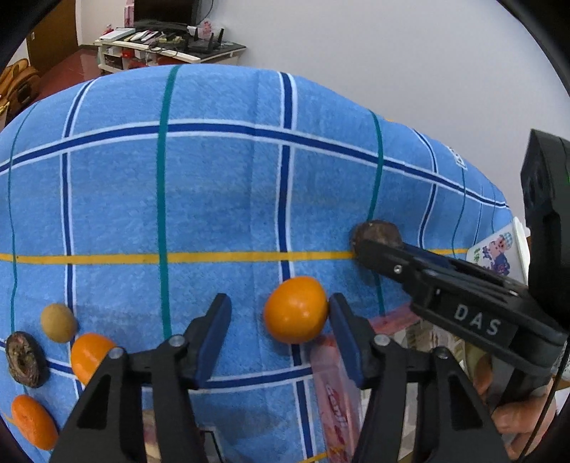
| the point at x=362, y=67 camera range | 675 mm |
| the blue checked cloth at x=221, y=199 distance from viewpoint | 129 mm |
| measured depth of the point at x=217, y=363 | 113 mm |
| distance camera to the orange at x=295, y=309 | 109 mm |
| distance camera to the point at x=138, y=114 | 97 mm |
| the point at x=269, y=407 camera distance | 111 mm |
